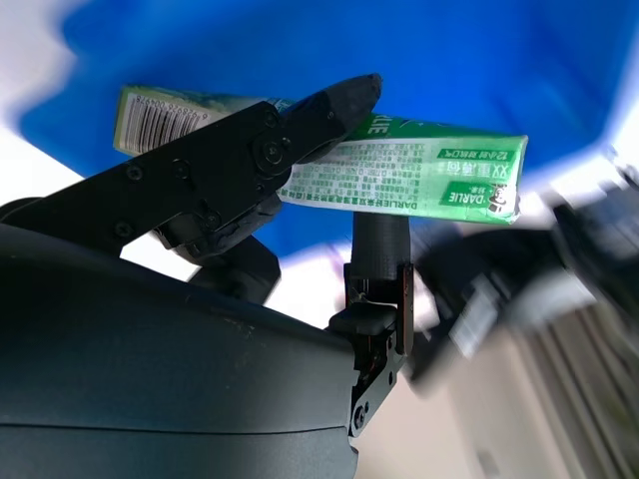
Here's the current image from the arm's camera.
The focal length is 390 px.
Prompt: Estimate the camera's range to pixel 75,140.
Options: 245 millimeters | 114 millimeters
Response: 245 millimeters

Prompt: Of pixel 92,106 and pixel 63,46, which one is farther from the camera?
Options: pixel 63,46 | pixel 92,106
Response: pixel 92,106

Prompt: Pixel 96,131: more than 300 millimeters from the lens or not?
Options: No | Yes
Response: No

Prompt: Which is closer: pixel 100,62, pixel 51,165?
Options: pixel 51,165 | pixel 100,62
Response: pixel 100,62

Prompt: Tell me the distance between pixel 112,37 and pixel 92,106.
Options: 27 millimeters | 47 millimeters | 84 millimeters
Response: 47 millimeters

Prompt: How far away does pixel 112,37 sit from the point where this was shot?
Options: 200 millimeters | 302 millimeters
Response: 200 millimeters

